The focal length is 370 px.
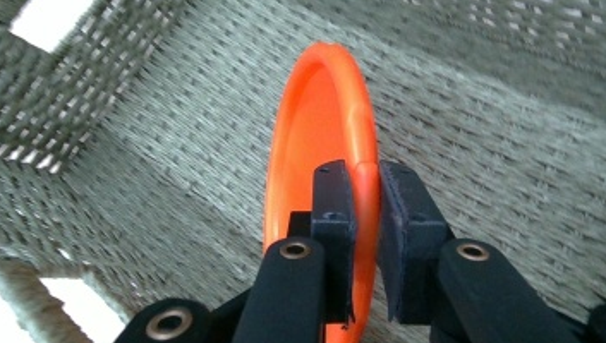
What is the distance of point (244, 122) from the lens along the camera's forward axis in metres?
0.281

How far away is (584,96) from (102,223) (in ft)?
1.092

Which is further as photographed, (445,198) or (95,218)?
(95,218)

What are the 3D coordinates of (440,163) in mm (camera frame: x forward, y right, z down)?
(224, 84, -5)

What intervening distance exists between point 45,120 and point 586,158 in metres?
0.365

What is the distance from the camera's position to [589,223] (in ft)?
0.620

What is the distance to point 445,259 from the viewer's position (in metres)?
0.065

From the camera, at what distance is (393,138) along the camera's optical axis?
23.9cm

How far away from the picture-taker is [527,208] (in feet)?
0.659

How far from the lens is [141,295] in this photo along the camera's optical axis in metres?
0.217

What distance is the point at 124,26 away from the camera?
11.75 inches

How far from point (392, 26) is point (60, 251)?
0.819 ft

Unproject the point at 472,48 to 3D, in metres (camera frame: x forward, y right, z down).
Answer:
(0.236, 0.111, -0.080)

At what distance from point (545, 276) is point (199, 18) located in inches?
12.52

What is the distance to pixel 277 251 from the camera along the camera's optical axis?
0.069 meters

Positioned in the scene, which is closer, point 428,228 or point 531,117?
point 428,228

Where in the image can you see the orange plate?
(325, 141)

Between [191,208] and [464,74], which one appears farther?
[191,208]
